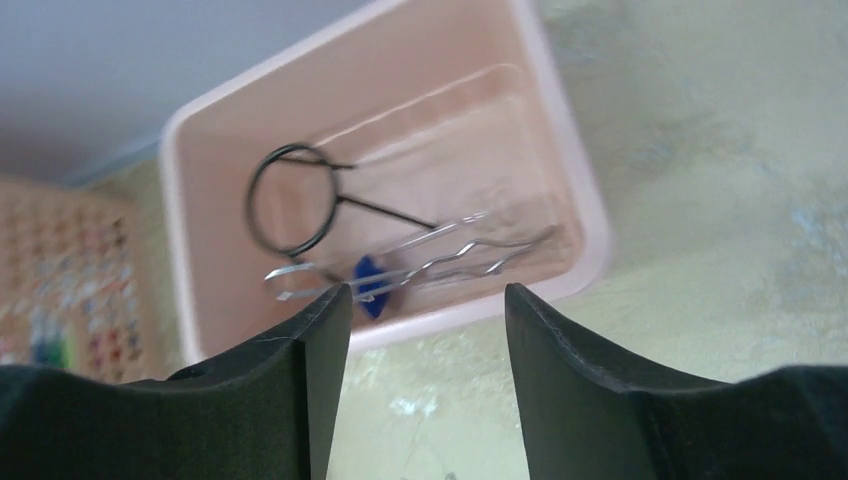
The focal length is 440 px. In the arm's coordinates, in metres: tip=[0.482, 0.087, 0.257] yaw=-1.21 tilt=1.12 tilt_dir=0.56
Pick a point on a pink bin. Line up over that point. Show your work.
Pink bin: pixel (419, 89)
Where the gripper would land: (492, 304)
Offset right in the picture ≈ -0.078 m
Offset up in the picture ≈ 0.185 m
Picture right, in the arm's axes = (cos(yaw), sin(yaw)) = (cos(-1.21), sin(-1.21)) = (0.353, -0.936)
Picture up, in the arm's axes = (-sin(yaw), cos(yaw)) = (0.936, 0.353)
Move = offset right * picture right + offset up * picture up = -0.078 * (0.353, -0.936) + 0.185 * (0.936, 0.353) = (0.146, 0.138) m
Target = tip + move = (0.482, 0.087) + (0.146, 0.138) = (0.628, 0.225) m
Length of the move = sqrt(0.146^2 + 0.138^2) = 0.201 m
Lined up to begin with (within 0.02 m)? 0.201 >= 0.02, so no
